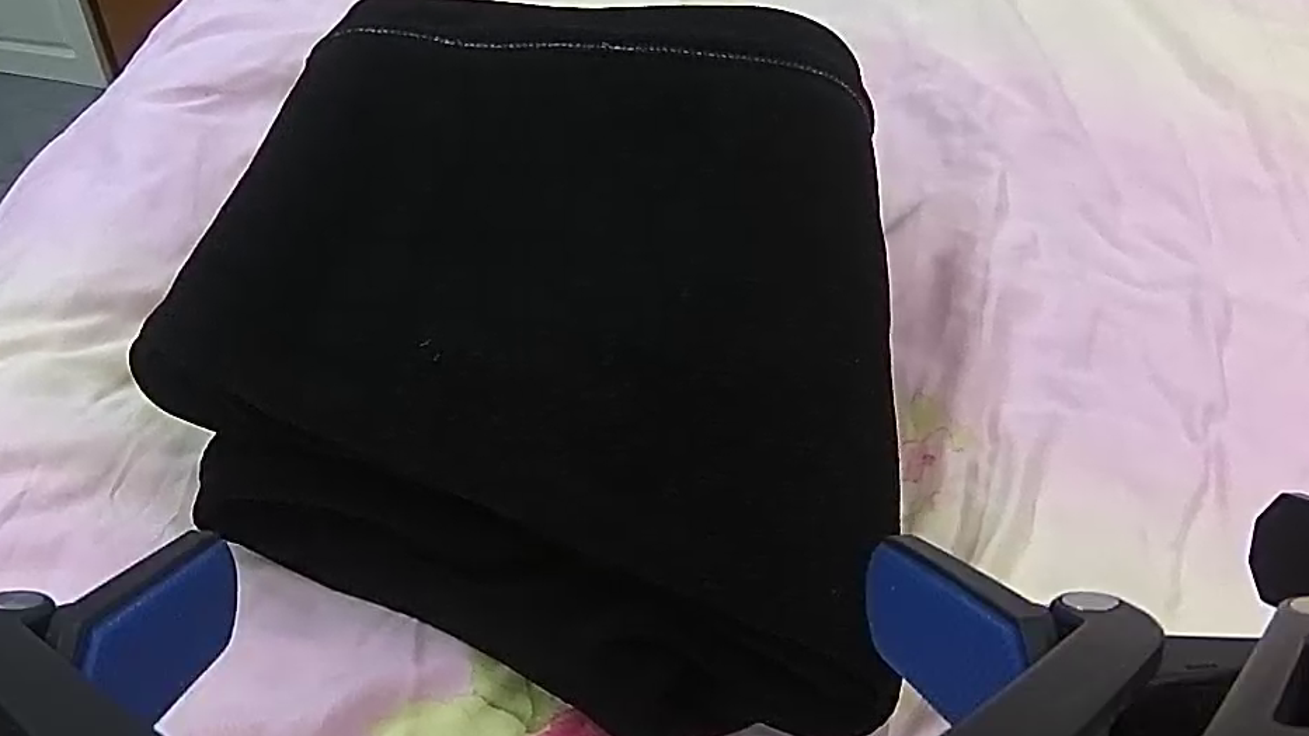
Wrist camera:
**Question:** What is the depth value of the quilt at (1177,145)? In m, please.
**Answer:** 0.508 metres.

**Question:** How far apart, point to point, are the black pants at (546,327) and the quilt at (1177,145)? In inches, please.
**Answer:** 15.8 inches.

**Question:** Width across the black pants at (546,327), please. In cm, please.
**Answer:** 25.4 centimetres.

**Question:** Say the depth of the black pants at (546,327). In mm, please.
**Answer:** 339 millimetres.

